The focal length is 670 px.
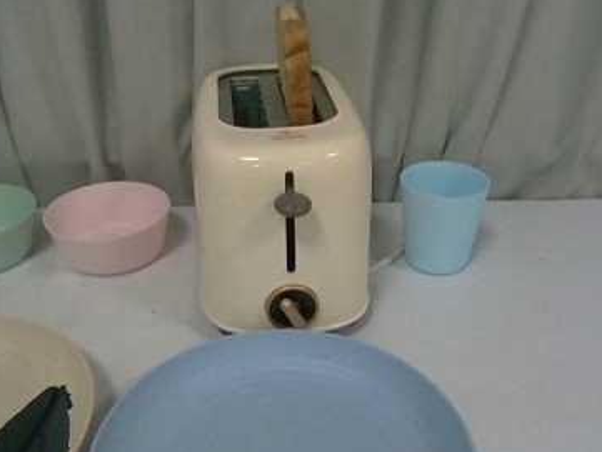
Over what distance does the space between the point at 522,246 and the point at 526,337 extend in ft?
0.474

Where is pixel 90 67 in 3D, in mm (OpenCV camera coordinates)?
(-198, -149, 617)

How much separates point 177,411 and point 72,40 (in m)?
0.353

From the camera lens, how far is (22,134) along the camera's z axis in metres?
0.660

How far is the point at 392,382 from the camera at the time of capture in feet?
1.488

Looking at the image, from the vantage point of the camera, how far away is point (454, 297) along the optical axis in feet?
1.887

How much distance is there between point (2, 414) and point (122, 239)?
189mm

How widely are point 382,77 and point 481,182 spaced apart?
0.138m

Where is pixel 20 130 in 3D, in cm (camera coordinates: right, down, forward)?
(-28.4, -9.7, 65.7)

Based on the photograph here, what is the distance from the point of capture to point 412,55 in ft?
2.082

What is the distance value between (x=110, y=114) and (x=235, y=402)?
1.111 ft

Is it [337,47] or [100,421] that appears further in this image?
[337,47]

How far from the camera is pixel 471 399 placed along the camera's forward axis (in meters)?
0.468

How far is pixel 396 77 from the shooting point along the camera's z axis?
2.107 ft

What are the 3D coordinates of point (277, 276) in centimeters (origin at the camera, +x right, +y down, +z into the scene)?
(-1.7, 3.6, 47.6)

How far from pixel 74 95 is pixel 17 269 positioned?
0.173m

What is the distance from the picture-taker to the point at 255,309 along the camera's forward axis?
49.0 cm

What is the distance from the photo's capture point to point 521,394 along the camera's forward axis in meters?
0.474

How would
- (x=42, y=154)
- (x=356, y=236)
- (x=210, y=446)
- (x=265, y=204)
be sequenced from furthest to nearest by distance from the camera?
(x=42, y=154), (x=356, y=236), (x=265, y=204), (x=210, y=446)

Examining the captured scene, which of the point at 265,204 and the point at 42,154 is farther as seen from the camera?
the point at 42,154

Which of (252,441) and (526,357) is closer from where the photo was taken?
(252,441)

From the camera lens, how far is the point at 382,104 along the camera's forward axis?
0.653 meters

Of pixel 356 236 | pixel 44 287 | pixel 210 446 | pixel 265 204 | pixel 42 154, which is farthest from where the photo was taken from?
pixel 42 154
